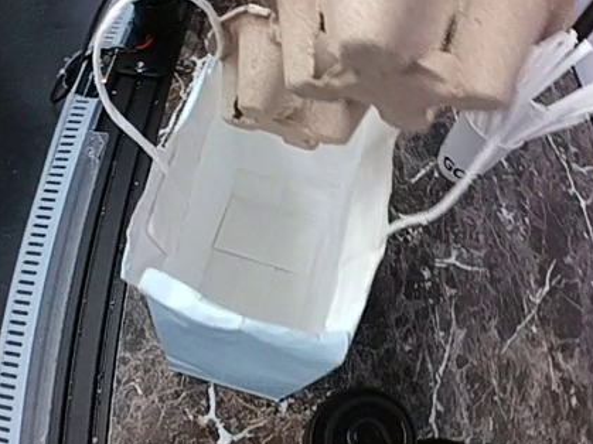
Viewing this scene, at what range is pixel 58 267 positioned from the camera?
1.531 ft

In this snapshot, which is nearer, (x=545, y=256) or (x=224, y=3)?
(x=545, y=256)

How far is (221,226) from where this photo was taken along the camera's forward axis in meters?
0.53

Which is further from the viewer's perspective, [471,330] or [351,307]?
[471,330]

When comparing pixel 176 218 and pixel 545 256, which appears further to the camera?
pixel 545 256

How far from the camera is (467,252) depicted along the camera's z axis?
0.57m

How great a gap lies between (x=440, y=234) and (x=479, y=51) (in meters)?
0.47

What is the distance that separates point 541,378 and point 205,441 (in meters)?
0.39

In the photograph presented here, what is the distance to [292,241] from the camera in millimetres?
534

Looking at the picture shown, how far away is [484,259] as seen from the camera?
0.57 metres

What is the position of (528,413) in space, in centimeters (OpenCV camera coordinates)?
(26.8, 22.4, 49.0)

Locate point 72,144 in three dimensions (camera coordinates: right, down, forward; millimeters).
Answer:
(-267, -92, 534)

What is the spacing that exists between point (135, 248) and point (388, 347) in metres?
0.34

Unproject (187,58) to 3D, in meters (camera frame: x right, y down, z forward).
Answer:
(-0.151, -0.223, 0.629)

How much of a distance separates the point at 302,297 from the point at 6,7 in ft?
2.06

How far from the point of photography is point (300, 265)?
0.52m

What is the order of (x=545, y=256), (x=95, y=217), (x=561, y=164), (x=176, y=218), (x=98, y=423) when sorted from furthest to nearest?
(x=561, y=164), (x=545, y=256), (x=95, y=217), (x=98, y=423), (x=176, y=218)

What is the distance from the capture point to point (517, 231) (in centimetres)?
60.4

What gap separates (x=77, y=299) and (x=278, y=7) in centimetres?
39.5

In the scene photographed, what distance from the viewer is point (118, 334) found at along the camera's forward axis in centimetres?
45.4

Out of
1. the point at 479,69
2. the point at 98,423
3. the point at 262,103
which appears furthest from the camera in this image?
the point at 98,423

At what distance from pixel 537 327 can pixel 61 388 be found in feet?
1.79

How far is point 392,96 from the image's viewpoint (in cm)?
15.0
